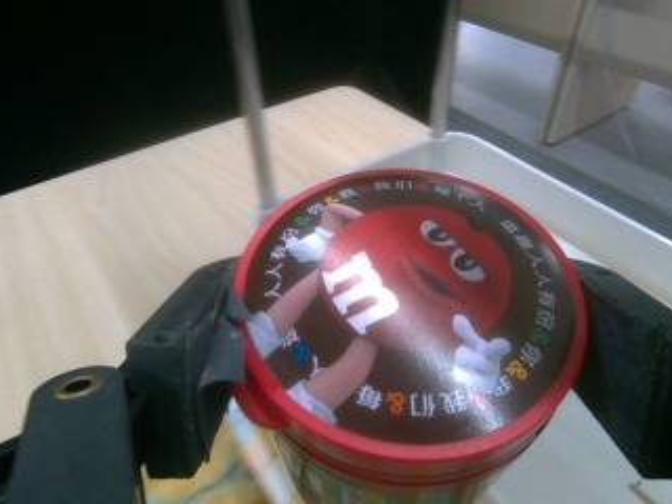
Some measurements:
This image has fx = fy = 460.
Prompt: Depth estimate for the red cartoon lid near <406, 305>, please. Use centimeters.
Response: around 8.1 centimeters

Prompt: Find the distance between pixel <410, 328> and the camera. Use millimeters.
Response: around 78 millimeters

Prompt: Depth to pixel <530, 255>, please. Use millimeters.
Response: around 87 millimeters

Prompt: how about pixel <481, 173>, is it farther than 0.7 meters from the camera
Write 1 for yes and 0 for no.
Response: 0

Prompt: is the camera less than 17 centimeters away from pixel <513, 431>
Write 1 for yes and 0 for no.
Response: 1

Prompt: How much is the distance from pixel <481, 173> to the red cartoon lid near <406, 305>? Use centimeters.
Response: around 31.9 centimeters

